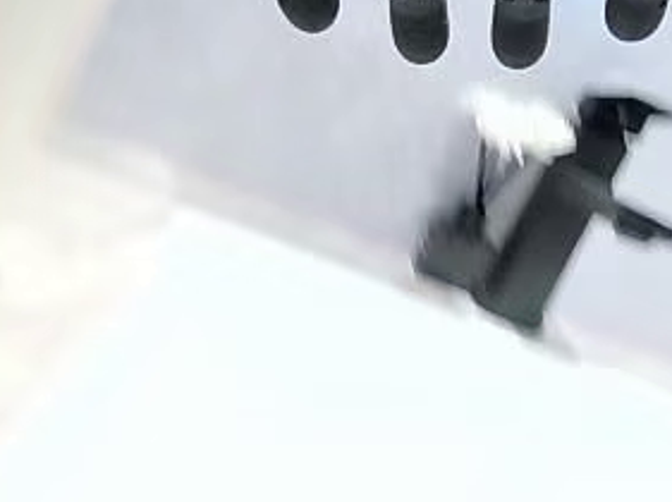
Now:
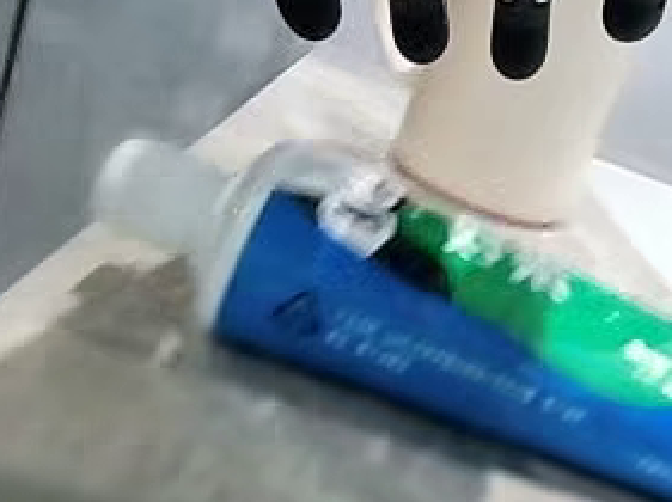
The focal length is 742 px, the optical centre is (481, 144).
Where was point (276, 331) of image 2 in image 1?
out of view
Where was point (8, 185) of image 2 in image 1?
out of view
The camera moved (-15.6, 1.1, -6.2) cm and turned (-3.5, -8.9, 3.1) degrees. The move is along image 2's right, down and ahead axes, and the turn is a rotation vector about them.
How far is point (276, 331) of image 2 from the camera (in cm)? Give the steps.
Match in image 1: out of view, so can't triangulate
Estimated depth ≈ 17.3 cm
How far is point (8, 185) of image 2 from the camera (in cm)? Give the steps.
Match in image 1: out of view, so can't triangulate
Estimated depth ≈ 60.2 cm
